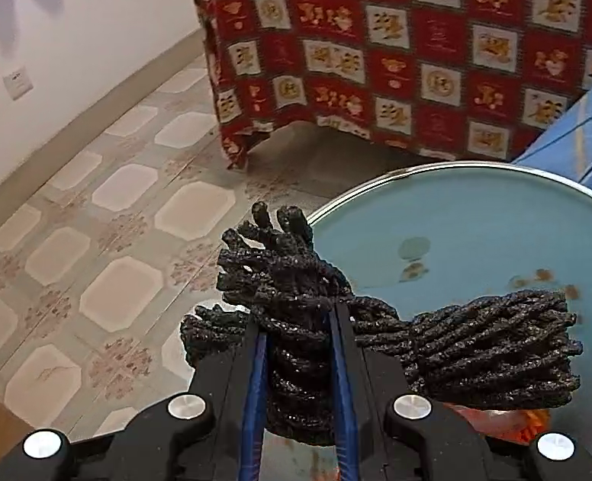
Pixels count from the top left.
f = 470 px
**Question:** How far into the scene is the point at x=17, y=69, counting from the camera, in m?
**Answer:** 1.27 metres

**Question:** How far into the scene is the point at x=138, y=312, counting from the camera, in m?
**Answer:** 1.03 metres

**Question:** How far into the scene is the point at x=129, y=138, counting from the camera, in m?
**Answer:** 1.57 metres

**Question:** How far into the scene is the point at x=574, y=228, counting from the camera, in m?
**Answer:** 0.23 metres

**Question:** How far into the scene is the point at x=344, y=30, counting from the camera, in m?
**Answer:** 0.82 metres

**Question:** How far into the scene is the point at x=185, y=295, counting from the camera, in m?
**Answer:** 1.04 metres

